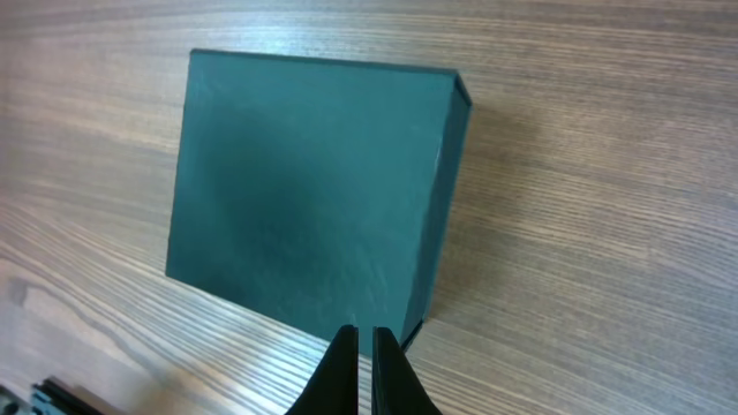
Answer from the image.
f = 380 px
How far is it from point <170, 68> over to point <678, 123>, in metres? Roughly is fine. approx. 0.45 m
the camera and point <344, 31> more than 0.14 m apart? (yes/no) yes
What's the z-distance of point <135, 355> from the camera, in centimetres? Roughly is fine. approx. 44 cm
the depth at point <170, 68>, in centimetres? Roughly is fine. approx. 40 cm
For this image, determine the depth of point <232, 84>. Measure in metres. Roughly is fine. approx. 0.26 m
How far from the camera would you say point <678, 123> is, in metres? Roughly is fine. approx. 0.24 m
